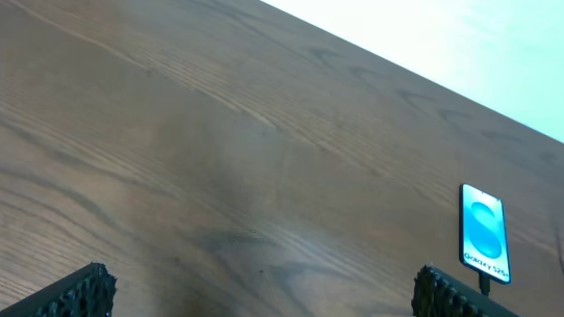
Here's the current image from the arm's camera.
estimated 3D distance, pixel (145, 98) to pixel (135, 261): 9.4 inches
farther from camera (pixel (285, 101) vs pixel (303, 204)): Pixel (285, 101)
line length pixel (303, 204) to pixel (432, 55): 18.7 inches
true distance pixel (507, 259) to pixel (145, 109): 22.4 inches
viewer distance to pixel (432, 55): 28.3 inches
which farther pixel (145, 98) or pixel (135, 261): Pixel (145, 98)
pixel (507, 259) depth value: 20.0 inches
